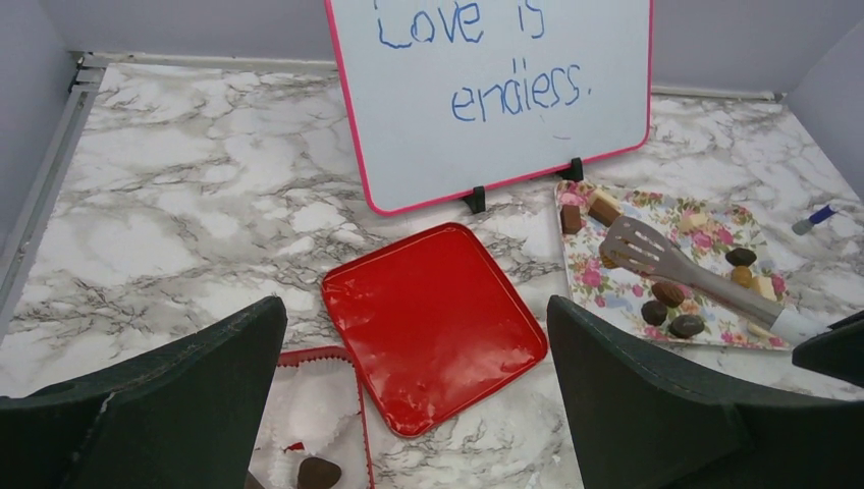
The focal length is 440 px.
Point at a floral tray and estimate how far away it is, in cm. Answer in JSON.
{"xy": [610, 290], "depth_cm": 51.4}
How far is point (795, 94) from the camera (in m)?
0.82
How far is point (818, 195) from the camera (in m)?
0.69
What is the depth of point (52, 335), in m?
0.39
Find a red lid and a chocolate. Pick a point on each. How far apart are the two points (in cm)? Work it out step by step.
Red lid: at (430, 315), depth ≈ 45.6 cm
Chocolate: at (655, 311), depth ≈ 49.5 cm
Difference in the image plane ≈ 25.3 cm
Depth difference = 49.5 − 45.6 = 3.9 cm
Total distance = √(difference in the image plane² + depth difference²) = √(25.3² + 3.9²) = 25.6 cm
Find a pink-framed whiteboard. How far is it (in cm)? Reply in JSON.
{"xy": [496, 87], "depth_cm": 50.3}
